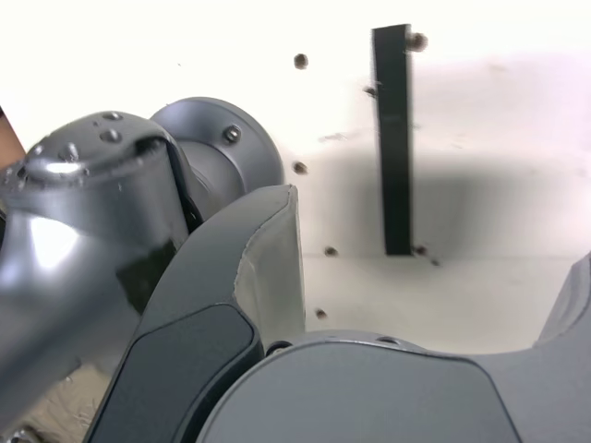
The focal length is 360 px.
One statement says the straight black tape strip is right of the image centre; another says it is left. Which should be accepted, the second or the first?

The first.

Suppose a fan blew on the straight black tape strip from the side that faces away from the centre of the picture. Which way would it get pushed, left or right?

Left.

